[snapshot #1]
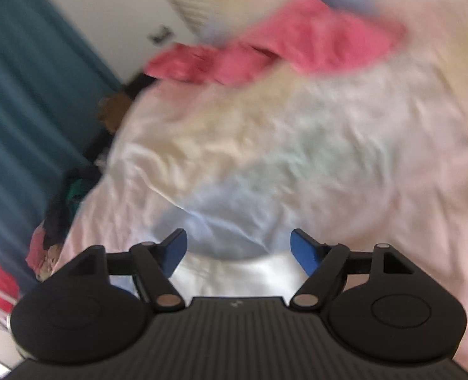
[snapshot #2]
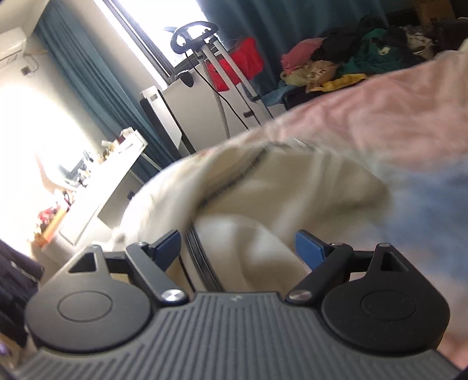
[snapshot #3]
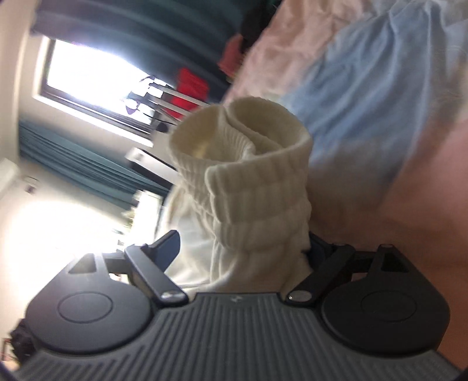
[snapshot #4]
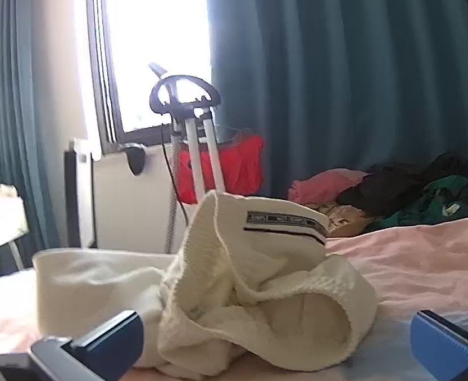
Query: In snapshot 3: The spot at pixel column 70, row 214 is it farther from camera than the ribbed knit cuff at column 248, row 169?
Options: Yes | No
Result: Yes
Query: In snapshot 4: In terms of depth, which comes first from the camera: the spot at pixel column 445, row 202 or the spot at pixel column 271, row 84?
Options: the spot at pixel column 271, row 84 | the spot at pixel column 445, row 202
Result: the spot at pixel column 445, row 202
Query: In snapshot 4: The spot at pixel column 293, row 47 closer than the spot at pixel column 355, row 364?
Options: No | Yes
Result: No
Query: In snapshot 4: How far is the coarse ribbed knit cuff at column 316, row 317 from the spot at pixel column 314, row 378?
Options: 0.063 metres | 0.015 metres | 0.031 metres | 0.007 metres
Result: 0.063 metres
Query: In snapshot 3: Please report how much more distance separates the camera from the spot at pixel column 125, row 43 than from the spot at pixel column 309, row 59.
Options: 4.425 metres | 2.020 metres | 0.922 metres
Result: 0.922 metres
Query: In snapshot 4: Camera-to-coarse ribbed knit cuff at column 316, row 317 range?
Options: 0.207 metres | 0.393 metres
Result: 0.393 metres
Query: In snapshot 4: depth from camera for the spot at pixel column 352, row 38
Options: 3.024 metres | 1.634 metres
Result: 1.634 metres
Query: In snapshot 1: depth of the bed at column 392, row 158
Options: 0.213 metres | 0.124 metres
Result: 0.213 metres
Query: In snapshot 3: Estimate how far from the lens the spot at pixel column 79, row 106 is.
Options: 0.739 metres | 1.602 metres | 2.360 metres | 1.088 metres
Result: 1.602 metres
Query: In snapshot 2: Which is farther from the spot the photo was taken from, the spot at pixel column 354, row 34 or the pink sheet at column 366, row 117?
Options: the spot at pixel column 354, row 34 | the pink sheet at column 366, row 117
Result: the spot at pixel column 354, row 34
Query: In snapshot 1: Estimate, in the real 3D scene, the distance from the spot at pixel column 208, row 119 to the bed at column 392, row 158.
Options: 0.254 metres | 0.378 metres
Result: 0.378 metres
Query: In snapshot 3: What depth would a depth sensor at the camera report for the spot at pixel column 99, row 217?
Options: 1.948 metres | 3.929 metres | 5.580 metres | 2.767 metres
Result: 1.948 metres
